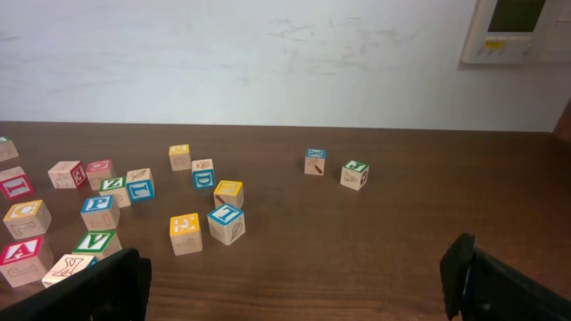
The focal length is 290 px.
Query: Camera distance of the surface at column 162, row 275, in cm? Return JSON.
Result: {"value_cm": 29.5}
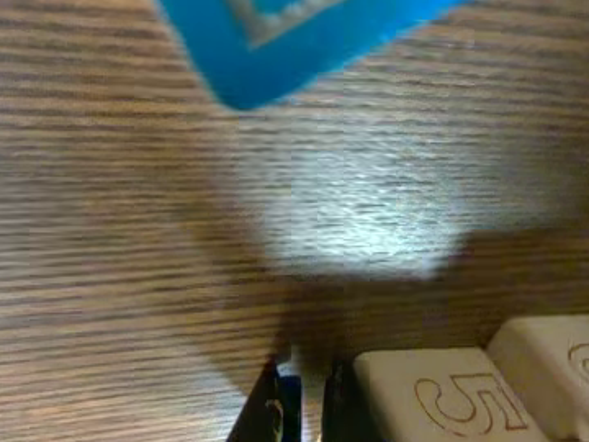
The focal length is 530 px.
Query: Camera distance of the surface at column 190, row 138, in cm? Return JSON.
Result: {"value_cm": 6.7}
